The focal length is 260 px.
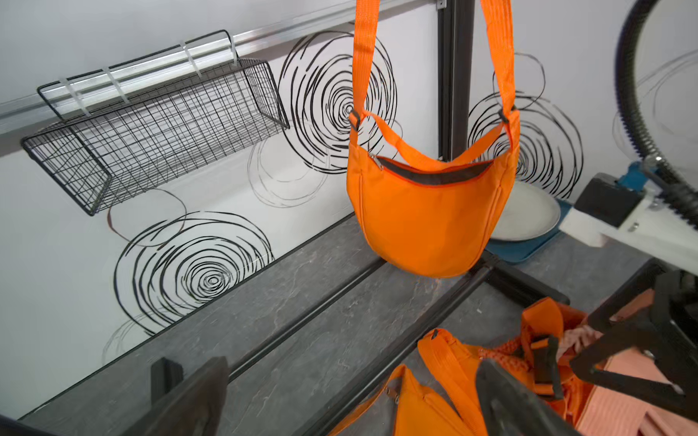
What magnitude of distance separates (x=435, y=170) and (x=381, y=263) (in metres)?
0.247

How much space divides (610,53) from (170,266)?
3.039 feet

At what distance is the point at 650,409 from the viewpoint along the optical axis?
250 millimetres

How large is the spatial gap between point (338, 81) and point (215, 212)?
15.35 inches

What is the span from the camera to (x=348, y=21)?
1.745 feet

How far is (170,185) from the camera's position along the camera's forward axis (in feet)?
1.662

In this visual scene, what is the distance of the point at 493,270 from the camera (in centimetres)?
44.7

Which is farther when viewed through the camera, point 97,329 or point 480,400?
point 97,329

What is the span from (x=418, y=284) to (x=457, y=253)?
0.158 metres

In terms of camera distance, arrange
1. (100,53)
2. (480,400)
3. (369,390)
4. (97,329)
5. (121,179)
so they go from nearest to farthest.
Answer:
(480,400) < (369,390) < (100,53) < (121,179) < (97,329)

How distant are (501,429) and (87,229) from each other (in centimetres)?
64.4

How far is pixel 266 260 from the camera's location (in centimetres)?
67.3

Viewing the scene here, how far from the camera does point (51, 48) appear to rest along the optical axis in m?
0.359

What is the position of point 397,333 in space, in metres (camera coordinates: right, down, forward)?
(0.083, 0.184, 0.435)

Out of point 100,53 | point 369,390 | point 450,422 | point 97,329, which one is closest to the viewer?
point 450,422

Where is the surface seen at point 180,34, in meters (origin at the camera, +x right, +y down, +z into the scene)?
(-0.272, -0.278, 0.421)

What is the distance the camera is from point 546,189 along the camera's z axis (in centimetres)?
64.4

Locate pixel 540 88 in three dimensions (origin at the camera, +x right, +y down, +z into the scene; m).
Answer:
(0.420, -0.265, 0.560)

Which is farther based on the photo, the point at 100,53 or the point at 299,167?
the point at 299,167

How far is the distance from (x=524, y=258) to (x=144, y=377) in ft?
2.434

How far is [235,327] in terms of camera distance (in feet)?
1.706

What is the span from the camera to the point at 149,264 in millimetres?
537

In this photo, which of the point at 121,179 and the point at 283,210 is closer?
the point at 121,179
